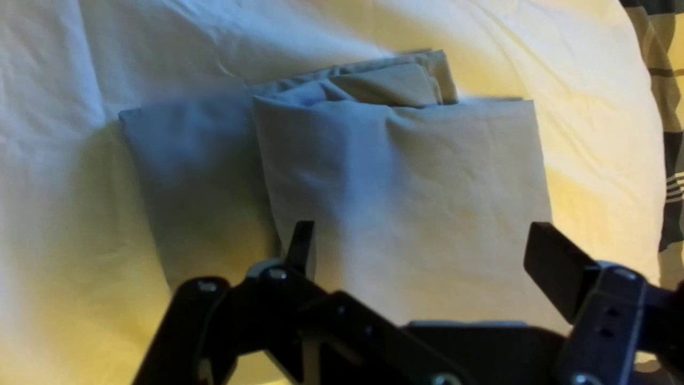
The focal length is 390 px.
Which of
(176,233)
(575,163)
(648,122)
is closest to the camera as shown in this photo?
(176,233)

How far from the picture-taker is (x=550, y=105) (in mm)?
304

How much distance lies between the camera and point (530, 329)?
0.310 ft

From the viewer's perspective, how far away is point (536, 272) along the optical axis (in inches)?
5.92

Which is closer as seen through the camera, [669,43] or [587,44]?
[587,44]

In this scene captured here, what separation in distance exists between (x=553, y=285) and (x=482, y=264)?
11.3 cm

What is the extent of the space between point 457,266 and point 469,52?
153 mm

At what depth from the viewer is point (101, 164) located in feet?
0.69

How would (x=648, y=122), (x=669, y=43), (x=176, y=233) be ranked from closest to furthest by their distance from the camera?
(x=176, y=233) → (x=648, y=122) → (x=669, y=43)

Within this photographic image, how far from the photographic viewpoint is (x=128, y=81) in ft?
0.70

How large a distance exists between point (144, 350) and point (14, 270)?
0.08 metres

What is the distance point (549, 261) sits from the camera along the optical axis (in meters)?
0.14

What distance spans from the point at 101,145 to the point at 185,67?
0.06 metres

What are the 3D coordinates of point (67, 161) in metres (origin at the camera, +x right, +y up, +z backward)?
(-0.145, 0.017, -0.205)

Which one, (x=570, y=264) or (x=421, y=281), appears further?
(x=421, y=281)

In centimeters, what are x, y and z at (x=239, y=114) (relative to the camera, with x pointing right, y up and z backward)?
(-6.2, 4.6, -23.0)

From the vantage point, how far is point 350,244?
0.21m

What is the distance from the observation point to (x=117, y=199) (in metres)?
0.22

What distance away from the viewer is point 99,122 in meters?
0.21

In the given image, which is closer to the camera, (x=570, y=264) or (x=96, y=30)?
(x=570, y=264)

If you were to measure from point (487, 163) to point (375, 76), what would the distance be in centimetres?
9.2

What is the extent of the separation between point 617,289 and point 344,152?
0.13 metres

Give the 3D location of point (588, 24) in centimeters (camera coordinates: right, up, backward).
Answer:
(21.1, 14.7, -34.1)
